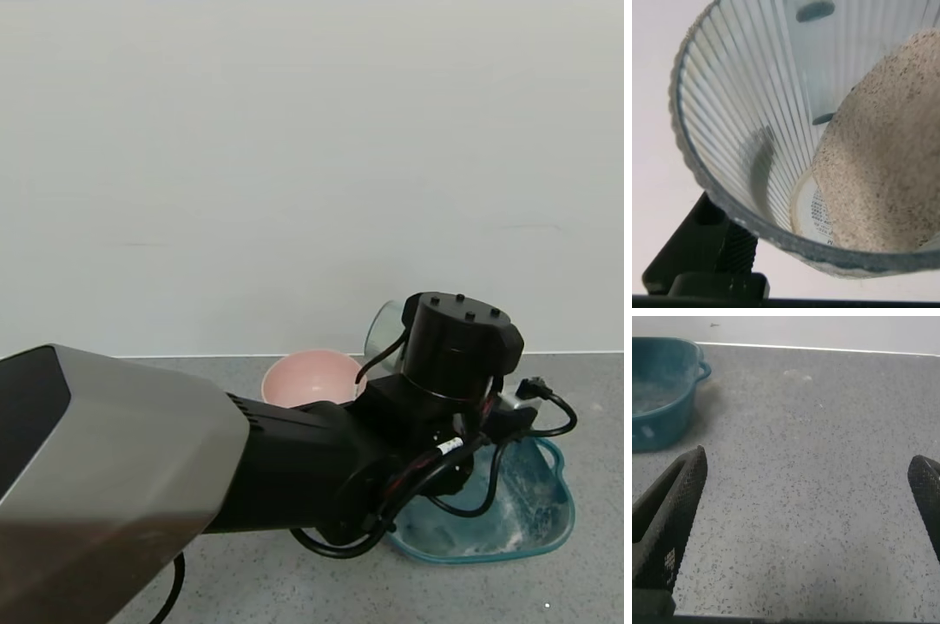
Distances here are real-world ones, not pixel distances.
d(point <659, 53>, point <643, 19>) ... 3.2 centimetres
point <659, 53> distance from lens ... 28.8 centimetres
greater camera distance (point <685, 286>, point <643, 19>) ... point <643, 19>
point <706, 226> depth value ... 8.1 centimetres
